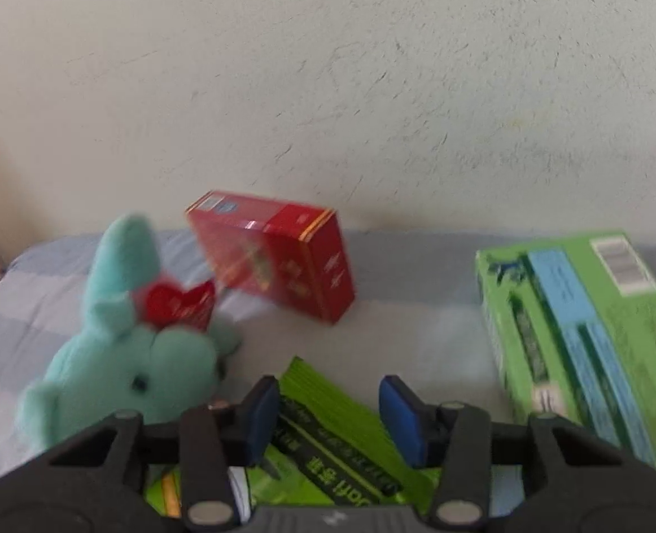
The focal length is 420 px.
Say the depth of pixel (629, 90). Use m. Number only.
0.142
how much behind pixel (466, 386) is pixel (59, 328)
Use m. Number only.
0.110
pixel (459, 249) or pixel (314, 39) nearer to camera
pixel (314, 39)
